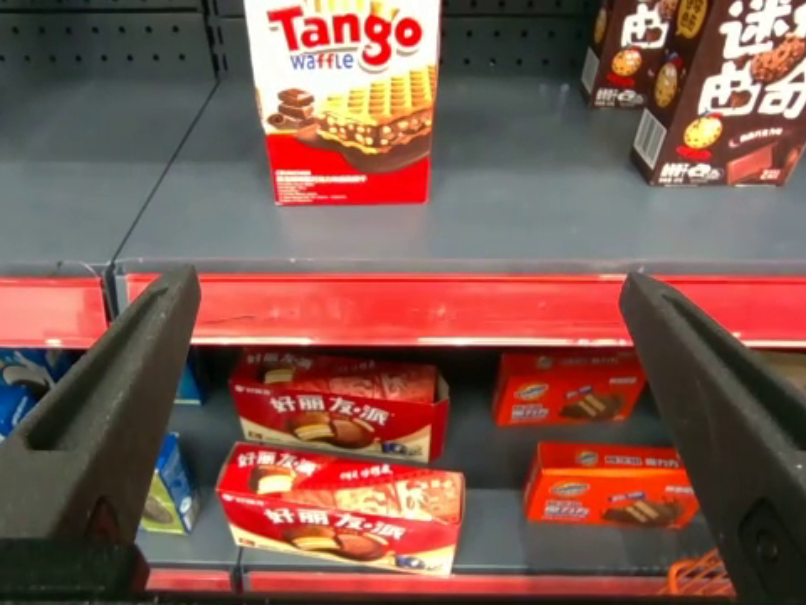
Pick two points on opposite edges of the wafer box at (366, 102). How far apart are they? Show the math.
Physical size ≈ 9.8 cm
Endpoints: (257, 102), (435, 102)
Size in pixels = 435 - 257 = 178 px
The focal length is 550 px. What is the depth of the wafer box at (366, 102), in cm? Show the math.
Distance from the camera = focal length * physical size / size in pixels = 550 * 9.8 / 178 = 30.3 cm
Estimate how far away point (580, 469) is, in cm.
54.1
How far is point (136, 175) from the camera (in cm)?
38.1
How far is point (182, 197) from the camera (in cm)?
35.7
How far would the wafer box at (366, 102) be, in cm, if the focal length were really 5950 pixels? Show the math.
Distance from the camera = focal length * physical size / size in pixels = 5950 * 9.8 / 178 = 327.6 cm
